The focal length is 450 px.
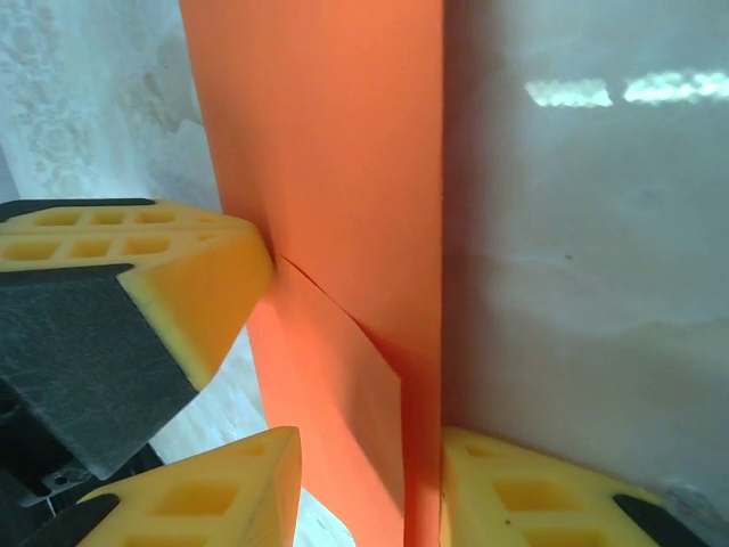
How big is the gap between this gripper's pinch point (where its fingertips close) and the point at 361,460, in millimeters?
26

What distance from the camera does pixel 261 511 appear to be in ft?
0.207

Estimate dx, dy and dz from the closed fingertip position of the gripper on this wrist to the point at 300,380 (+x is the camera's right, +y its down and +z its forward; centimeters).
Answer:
(-2.0, -0.5, 3.9)

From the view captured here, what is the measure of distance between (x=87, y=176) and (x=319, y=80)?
0.735 feet

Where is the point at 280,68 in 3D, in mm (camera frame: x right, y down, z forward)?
(-18, -44, 95)

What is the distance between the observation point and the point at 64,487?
0.356 ft

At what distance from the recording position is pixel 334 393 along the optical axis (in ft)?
0.385

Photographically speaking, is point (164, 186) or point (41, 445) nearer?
point (41, 445)

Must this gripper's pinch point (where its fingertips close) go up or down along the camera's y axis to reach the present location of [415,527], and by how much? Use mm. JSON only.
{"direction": "down", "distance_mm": 23}

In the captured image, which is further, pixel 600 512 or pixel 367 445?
pixel 367 445

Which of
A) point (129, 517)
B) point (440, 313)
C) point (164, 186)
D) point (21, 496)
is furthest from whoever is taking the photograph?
point (164, 186)

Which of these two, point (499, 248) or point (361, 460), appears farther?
point (361, 460)

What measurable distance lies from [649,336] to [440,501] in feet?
0.161

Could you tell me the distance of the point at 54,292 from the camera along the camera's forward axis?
0.080 meters

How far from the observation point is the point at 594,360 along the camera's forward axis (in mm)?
67

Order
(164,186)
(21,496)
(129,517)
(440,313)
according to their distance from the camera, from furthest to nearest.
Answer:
(164,186) > (21,496) > (440,313) > (129,517)

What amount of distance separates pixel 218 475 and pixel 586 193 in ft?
0.225

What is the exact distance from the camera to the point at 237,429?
0.198 m

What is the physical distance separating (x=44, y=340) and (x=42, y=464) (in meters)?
0.037

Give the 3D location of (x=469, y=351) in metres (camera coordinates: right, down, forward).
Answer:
(0.020, 0.014, 0.085)

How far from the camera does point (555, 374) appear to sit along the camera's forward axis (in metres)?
0.073

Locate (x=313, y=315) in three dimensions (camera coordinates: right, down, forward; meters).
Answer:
(-0.013, 0.009, 0.114)

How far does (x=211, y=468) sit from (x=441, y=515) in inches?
1.72

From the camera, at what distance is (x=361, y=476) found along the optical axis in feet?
0.390

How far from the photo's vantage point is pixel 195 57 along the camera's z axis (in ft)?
0.399

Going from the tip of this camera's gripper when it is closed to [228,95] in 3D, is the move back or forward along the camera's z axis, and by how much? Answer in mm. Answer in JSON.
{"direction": "forward", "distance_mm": 21}

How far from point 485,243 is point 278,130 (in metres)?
0.056
